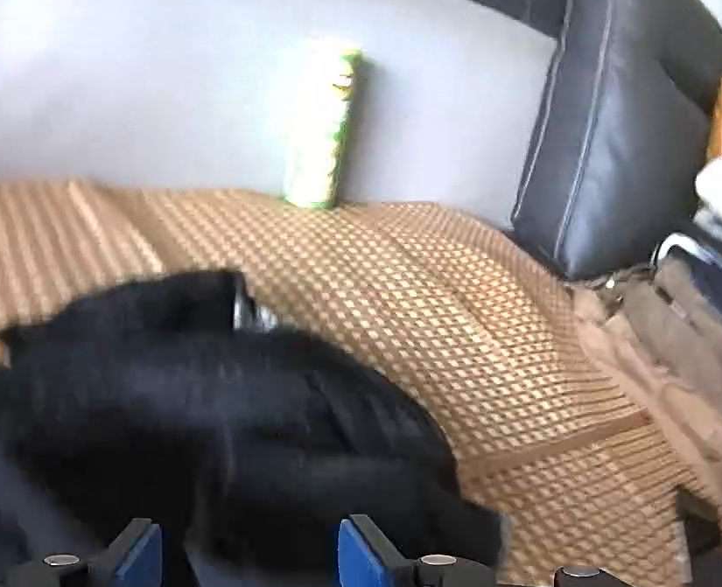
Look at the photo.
### Distance of the black knitted garment @ (192, 413) relative to the dark phone @ (704, 553)? Measure in inches. Just the number.
19.0

### How much distance separates the camera from the dark phone @ (704, 553)? Measure in inches. Just the number.
20.2

### Camera distance of the grey backrest @ (18, 44)? Measure in inches. Just the number.
23.0

### how far past the black knitted garment @ (192, 413) is the green-and-white packet @ (324, 131), depth-wise
Measure in inches. Just the number.
17.6

